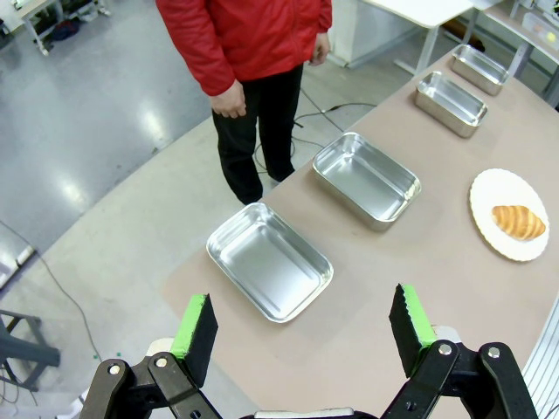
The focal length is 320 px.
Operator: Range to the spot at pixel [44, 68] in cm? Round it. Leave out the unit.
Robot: 251
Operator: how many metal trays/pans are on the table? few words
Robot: Four metal pans
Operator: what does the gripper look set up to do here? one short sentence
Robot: It looks set up to pick and place items on the table, though it isn't holding anything yet.
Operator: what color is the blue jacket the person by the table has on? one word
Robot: Red
